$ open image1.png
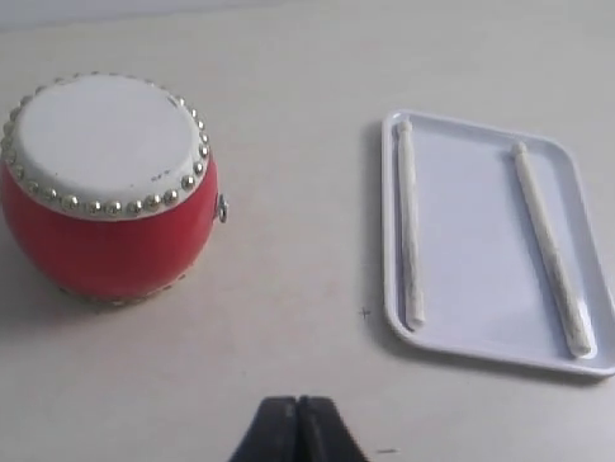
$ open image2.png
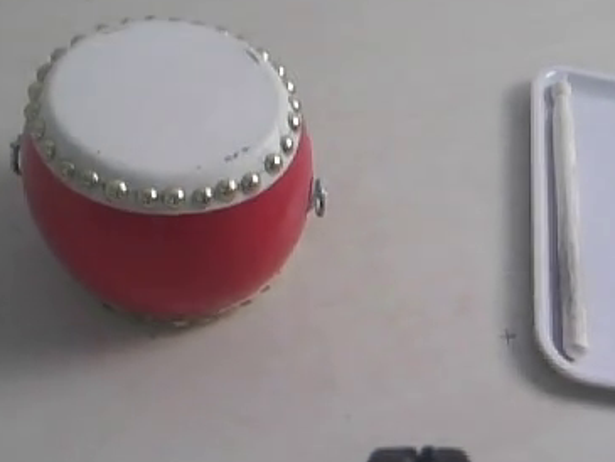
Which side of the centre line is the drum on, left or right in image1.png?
left
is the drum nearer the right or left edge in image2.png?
left
